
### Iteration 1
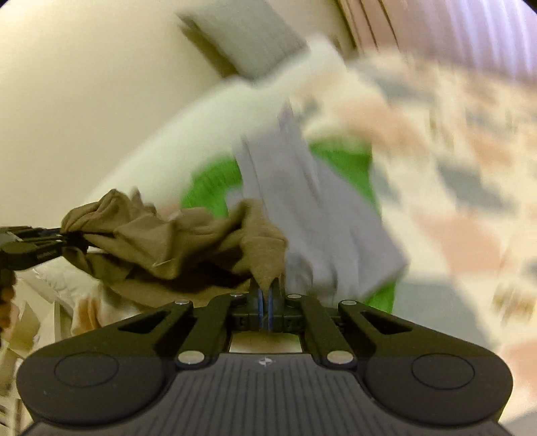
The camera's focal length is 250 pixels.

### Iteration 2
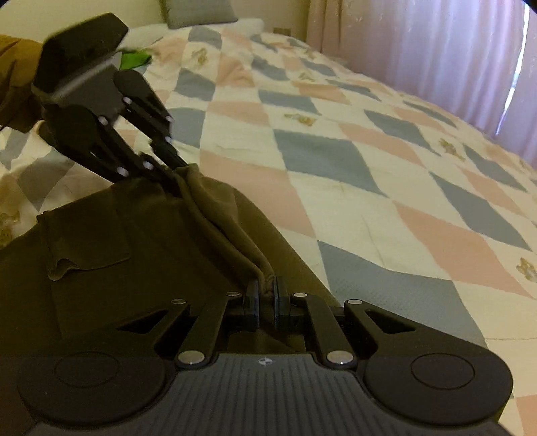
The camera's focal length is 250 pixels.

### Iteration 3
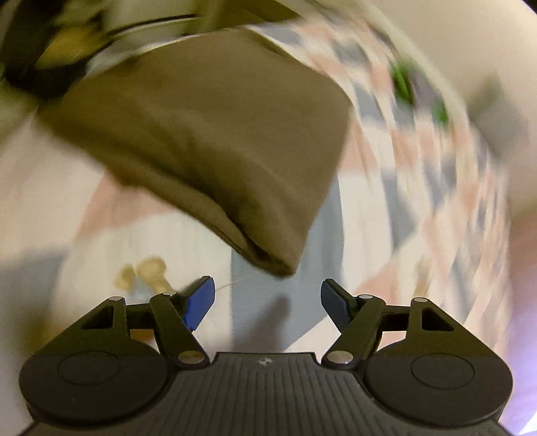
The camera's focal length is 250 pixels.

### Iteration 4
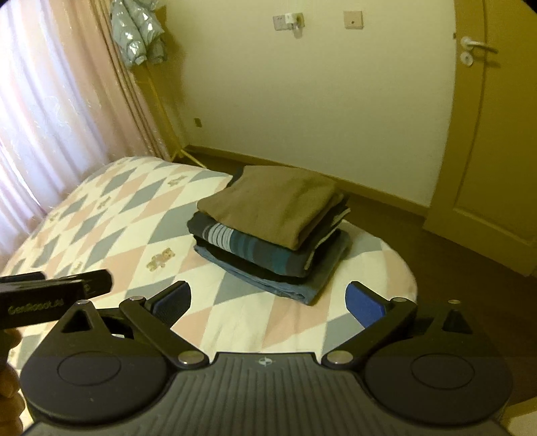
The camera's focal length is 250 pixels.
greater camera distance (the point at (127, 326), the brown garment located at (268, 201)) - the brown garment located at (268, 201)
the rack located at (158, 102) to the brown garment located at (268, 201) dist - 188 cm
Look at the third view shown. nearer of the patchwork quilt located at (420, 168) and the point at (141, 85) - the point at (141, 85)
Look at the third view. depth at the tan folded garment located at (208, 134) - 20 cm
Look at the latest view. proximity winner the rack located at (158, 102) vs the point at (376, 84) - the point at (376, 84)
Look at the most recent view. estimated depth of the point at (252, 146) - 191 cm
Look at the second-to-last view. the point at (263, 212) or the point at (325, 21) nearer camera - the point at (263, 212)
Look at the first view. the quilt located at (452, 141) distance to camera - 36 cm
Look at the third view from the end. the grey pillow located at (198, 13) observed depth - 90 cm
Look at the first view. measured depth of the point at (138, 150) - 59 cm
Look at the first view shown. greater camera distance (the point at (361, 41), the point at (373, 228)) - the point at (361, 41)
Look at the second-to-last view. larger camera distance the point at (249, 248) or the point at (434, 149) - the point at (434, 149)
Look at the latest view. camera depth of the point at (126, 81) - 154 cm
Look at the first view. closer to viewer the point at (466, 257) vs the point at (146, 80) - the point at (466, 257)
